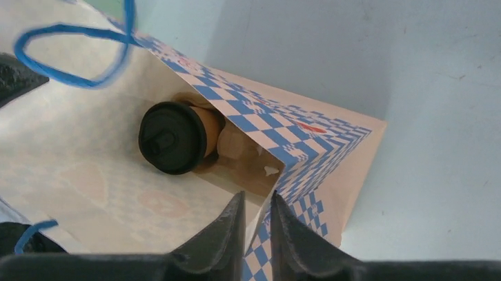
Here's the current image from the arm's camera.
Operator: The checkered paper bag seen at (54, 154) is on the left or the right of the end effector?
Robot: Left.
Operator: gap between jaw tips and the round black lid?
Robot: 0.224 m.
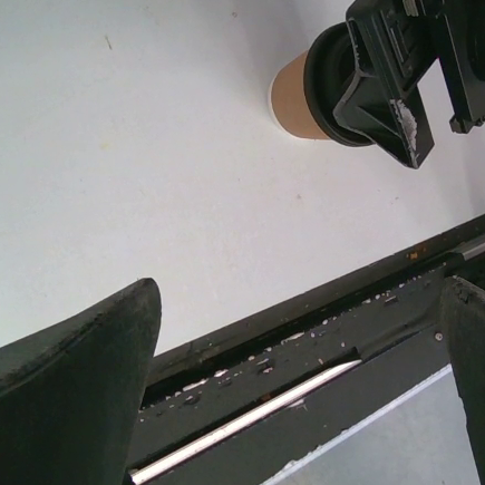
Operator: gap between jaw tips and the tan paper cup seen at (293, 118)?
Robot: 0.268 m.
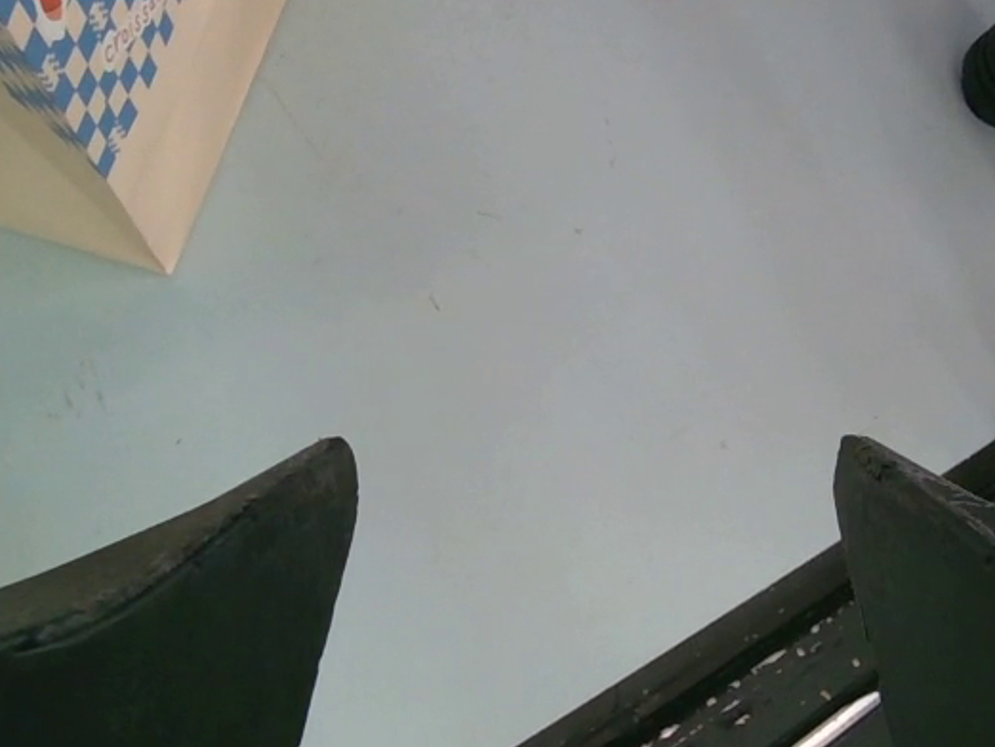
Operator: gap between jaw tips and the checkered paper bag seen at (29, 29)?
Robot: 0.249 m.
